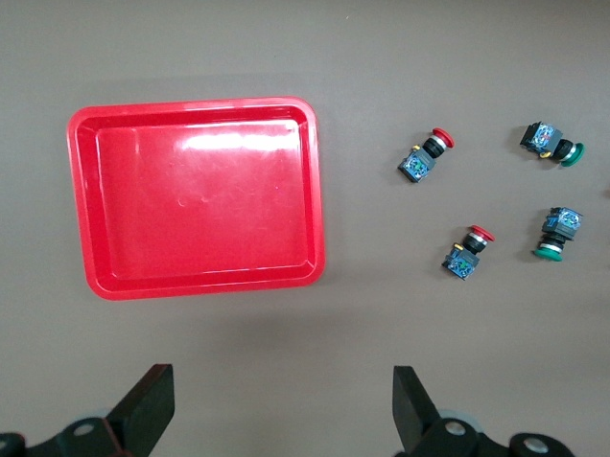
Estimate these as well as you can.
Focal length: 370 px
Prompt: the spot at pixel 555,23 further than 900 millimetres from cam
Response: no

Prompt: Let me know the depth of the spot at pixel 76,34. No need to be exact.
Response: ~504 millimetres

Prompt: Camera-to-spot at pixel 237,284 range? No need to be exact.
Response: ~527 millimetres

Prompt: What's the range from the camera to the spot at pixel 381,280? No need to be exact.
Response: ~564 millimetres

